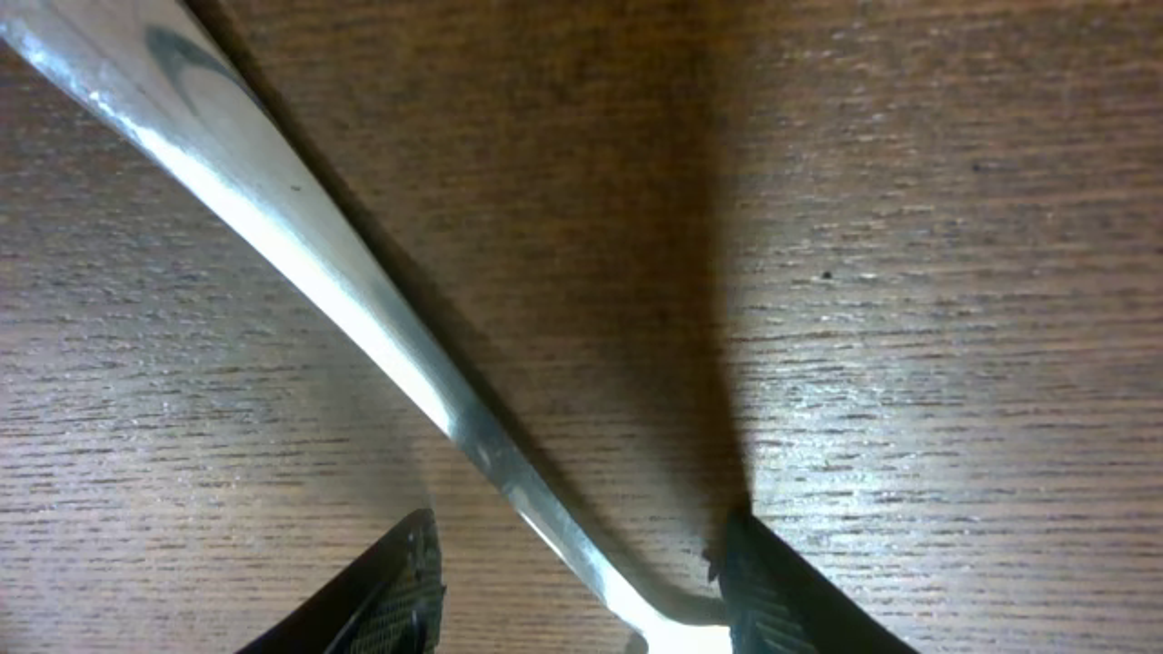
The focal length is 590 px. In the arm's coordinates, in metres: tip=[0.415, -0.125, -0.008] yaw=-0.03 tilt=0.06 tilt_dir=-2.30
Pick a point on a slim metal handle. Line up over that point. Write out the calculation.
Slim metal handle: at (329, 273)
Where the gripper would land: (575, 530)
Gap right in the picture ≈ -0.031 m
Gap up in the picture ≈ 0.045 m
Picture right, in the arm's axes = (cos(yaw), sin(yaw)) = (cos(-0.03), sin(-0.03)) = (1.000, -0.030)
Picture up, in the arm's axes = (-sin(yaw), cos(yaw)) = (0.030, 1.000)
Move = gap right × picture right + gap up × picture up = -0.031 × (1.000, -0.030) + 0.045 × (0.030, 1.000) = (-0.030, 0.046) m
New position = tip + move = (0.415, -0.125) + (-0.030, 0.046) = (0.385, -0.079) m
Length of the move = √((-0.030)² + 0.046²) = 0.055 m
Lined up before moving (within 0.02 m)? 0.055 ≥ 0.02, so no
